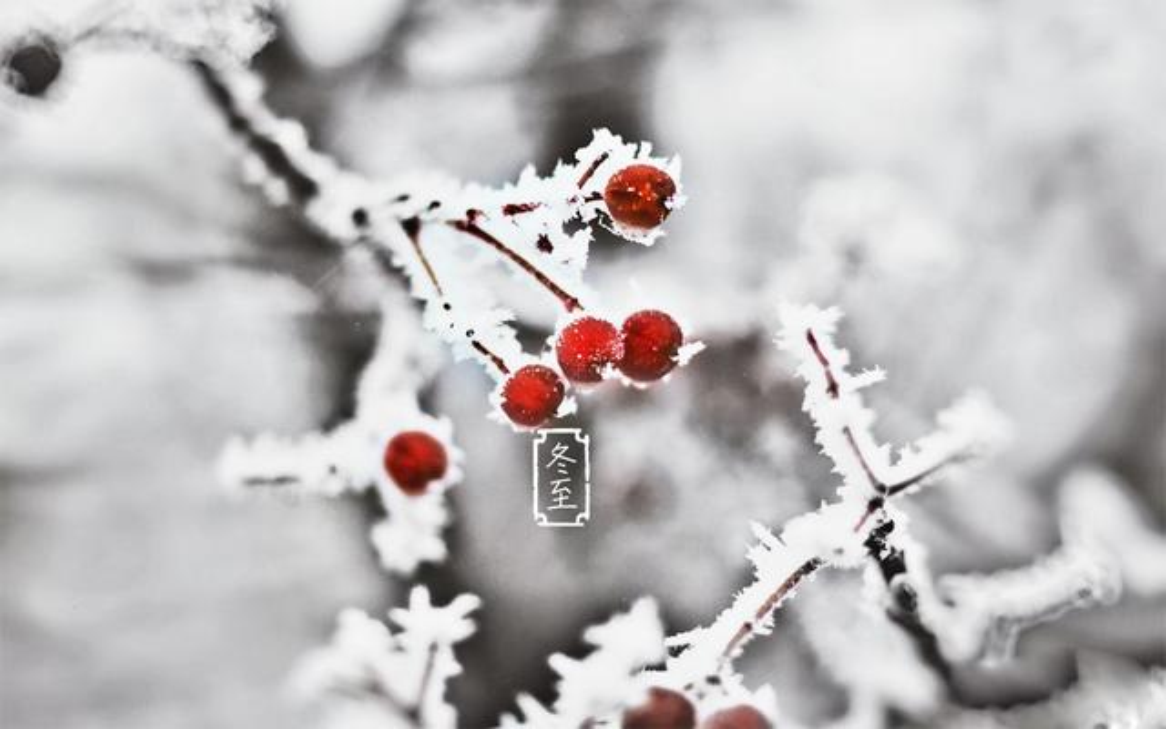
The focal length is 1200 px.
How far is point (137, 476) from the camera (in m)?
0.153
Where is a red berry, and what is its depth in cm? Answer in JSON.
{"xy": [640, 195], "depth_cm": 14.5}
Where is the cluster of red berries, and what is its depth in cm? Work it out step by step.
Position in the image: (593, 361)
Endpoints: (501, 401), (676, 325)
Apparent size = √((676 - 501)² + (401 - 325)²) = 191 px
Real size ≈ 2.3 cm
Distance = focal length × real size / apparent size = 1200 × 2.3 / 191 = 14.5 cm
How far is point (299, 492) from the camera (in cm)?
15.2
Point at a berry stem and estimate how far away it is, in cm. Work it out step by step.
Position in the image: (518, 261)
Endpoints: (450, 221), (582, 308)
Apparent size = √((582 - 450)² + (308 - 221)²) = 158 px
Real size ≈ 1.9 cm
Distance = focal length × real size / apparent size = 1200 × 1.9 / 158 = 14.4 cm
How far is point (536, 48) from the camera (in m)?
0.153
